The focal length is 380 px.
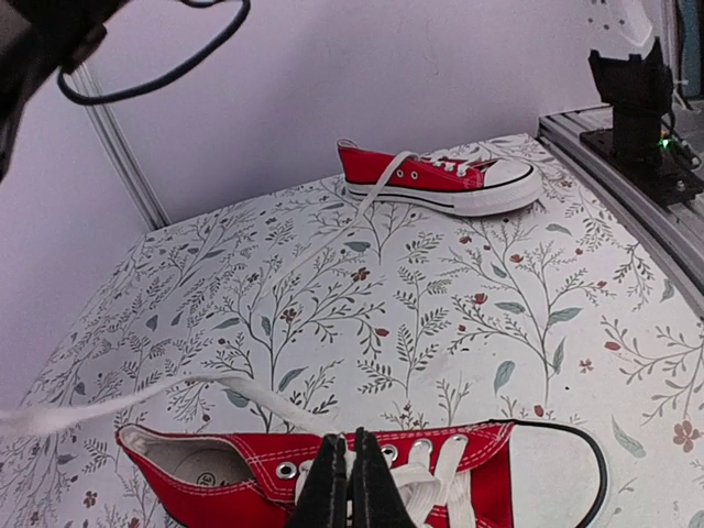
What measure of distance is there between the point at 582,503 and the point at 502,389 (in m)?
0.104

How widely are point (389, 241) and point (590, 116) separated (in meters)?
0.430

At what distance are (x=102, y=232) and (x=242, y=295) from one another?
14.73 inches

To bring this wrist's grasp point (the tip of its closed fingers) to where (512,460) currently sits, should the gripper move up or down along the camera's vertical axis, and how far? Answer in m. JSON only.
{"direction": "down", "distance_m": 0.034}

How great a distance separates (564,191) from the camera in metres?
0.352

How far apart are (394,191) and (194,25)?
423 mm

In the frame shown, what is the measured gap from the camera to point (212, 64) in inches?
20.61

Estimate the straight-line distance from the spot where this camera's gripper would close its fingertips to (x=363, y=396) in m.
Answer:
0.150

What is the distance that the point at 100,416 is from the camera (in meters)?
0.285

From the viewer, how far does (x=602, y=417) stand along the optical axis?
0.549 feet

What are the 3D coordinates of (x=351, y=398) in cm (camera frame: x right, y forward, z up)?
(0.2, 24.0, -9.4)

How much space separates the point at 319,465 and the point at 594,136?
528 millimetres

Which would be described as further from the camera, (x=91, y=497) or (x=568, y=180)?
(x=568, y=180)

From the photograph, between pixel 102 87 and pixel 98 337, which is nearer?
pixel 98 337

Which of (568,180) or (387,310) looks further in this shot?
(568,180)

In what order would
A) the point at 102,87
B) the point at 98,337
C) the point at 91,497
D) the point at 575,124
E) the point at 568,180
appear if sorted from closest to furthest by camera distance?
1. the point at 91,497
2. the point at 568,180
3. the point at 98,337
4. the point at 575,124
5. the point at 102,87

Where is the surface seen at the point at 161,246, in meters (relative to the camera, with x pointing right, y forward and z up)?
(-0.311, 0.570, 0.020)

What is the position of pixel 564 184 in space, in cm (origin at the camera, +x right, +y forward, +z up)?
(24.0, 36.4, 8.3)

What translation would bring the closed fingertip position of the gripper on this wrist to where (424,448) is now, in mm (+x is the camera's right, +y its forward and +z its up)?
(33, 55, -32)

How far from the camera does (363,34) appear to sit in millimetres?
491

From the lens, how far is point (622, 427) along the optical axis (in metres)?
0.157

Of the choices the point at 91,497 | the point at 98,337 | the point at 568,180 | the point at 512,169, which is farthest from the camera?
the point at 98,337

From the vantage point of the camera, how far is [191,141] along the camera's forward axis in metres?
0.603

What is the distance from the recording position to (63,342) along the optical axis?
0.421m

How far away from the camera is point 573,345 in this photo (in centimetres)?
21.3

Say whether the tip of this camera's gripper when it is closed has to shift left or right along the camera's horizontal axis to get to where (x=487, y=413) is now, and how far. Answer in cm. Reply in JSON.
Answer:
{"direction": "right", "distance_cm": 8.2}

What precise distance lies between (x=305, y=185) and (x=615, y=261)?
0.443 m
